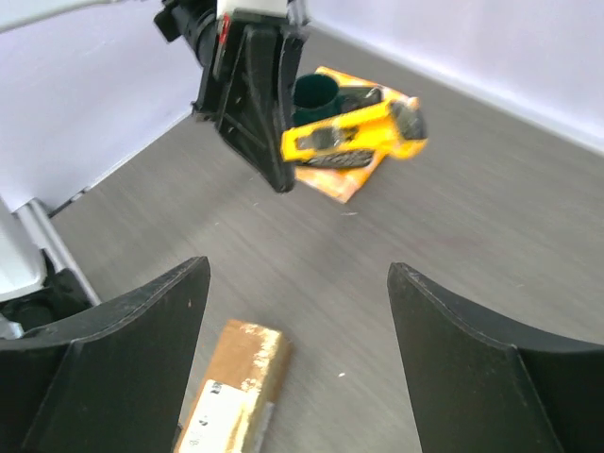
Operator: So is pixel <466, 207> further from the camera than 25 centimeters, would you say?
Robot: yes
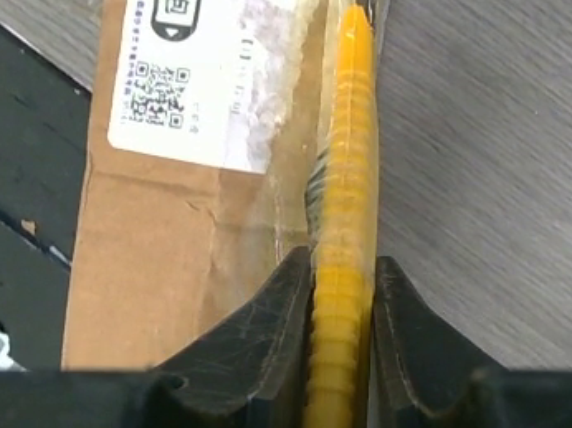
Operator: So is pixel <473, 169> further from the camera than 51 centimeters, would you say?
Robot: no
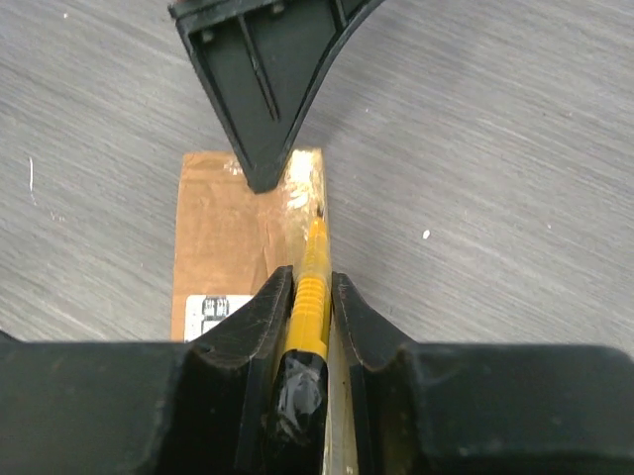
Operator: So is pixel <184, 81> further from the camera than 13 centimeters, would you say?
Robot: yes
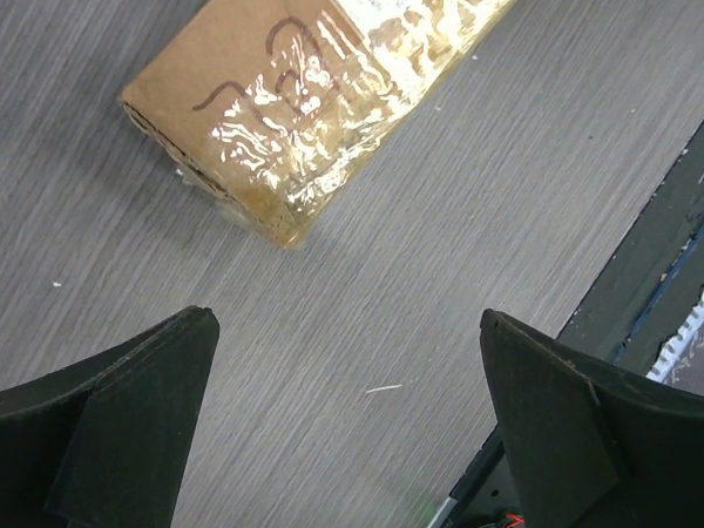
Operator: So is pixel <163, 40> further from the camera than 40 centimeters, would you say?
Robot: no
